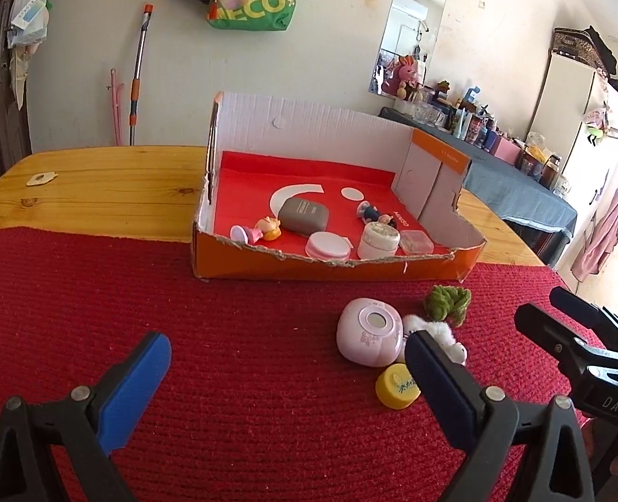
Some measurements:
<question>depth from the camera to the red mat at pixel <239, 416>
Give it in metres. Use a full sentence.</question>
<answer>The red mat at pixel <239, 416> is at a depth of 0.133 metres.</answer>
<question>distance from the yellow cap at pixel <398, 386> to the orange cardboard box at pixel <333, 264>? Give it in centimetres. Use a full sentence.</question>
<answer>A straight line from the yellow cap at pixel <398, 386> to the orange cardboard box at pixel <333, 264> would be 9.1 centimetres long.</answer>
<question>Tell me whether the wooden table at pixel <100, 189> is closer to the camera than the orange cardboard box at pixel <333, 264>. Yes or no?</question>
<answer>No</answer>
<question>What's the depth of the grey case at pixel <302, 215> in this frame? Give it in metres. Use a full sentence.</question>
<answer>The estimated depth of the grey case at pixel <302, 215> from the camera is 0.269 metres.</answer>
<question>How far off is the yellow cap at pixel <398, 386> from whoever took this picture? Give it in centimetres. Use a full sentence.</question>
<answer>The yellow cap at pixel <398, 386> has a depth from the camera of 15.7 centimetres.</answer>
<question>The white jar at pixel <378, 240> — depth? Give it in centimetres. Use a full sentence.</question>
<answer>The white jar at pixel <378, 240> lies at roughly 24.5 centimetres from the camera.</answer>
